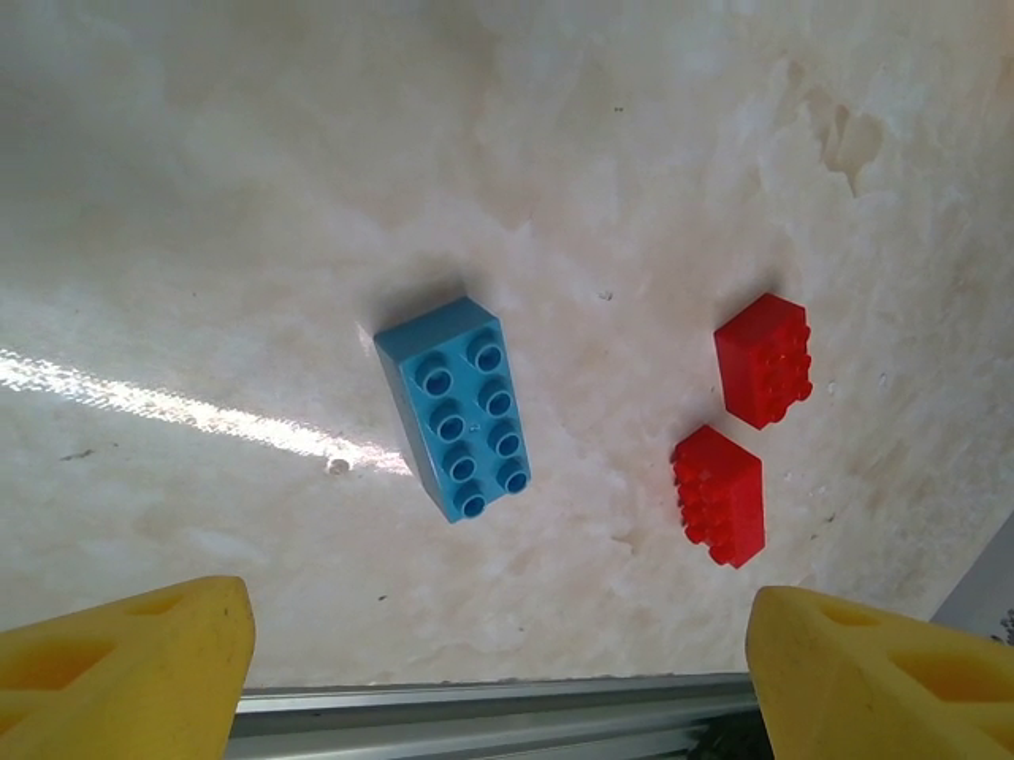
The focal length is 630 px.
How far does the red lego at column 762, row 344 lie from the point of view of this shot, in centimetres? 24.5
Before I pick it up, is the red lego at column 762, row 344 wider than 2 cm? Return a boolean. true
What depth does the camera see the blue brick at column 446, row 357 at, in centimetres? 17.0
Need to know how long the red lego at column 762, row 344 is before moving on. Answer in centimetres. 5.2
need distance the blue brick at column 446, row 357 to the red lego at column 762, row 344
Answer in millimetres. 141
